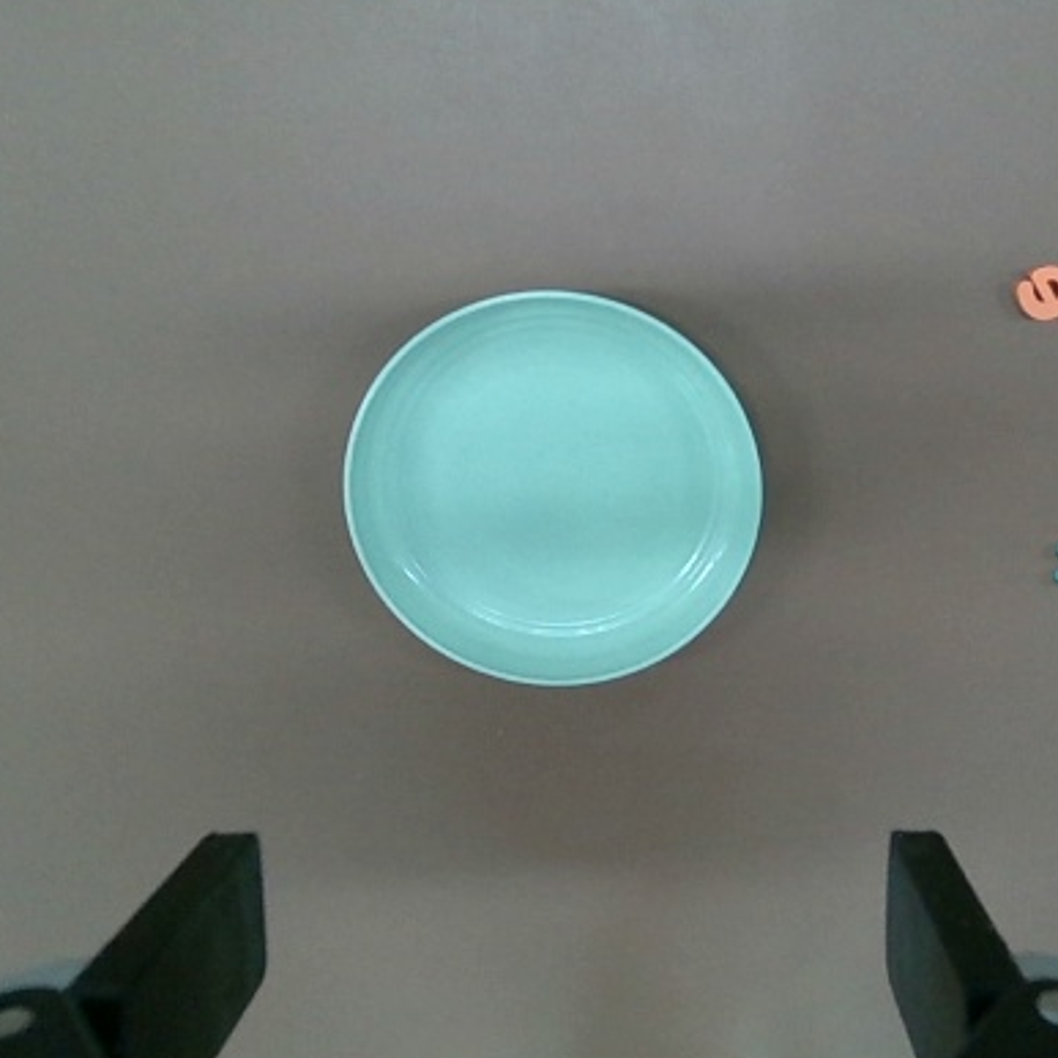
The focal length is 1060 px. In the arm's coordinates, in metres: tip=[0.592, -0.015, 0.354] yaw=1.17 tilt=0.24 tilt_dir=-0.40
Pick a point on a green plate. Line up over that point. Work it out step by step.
Green plate: at (556, 485)
Going straight down, the gripper lands at: (621, 344)
Gap right in the picture ≈ -0.034 m
Gap up in the picture ≈ -0.071 m
Picture right, in the arm's axes = (cos(yaw), sin(yaw)) = (cos(1.17), sin(1.17)) = (0.390, 0.921)
Picture up, in the arm's axes = (-sin(yaw), cos(yaw)) = (-0.921, 0.390)
Move = gap right * picture right + gap up * picture up = -0.034 * (0.390, 0.921) + (-0.071) * (-0.921, 0.390) = (0.052, -0.059) m
Target = tip + move = (0.592, -0.015) + (0.052, -0.059) = (0.644, -0.074) m
Distance to move = sqrt(0.052^2 + (-0.059)^2) = 0.079 m
Already lined up (within 0.02 m)? 0.079 >= 0.02, so no
